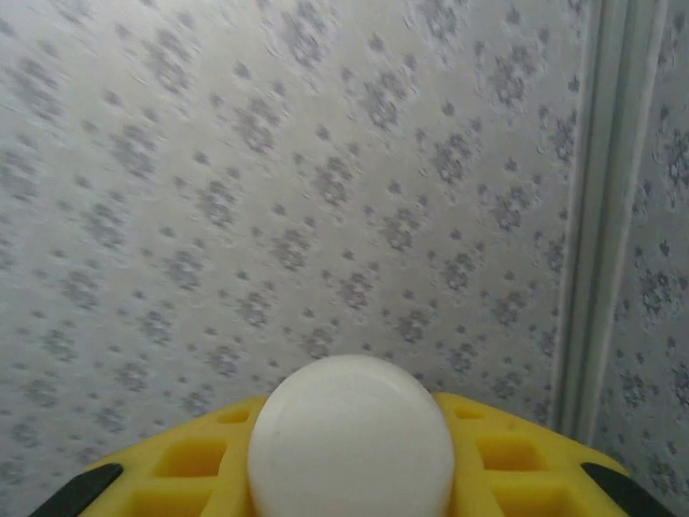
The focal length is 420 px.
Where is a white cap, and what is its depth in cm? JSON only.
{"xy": [352, 441], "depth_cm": 6.2}
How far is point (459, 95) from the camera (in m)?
0.377
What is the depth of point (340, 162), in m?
0.399
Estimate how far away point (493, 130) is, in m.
0.394
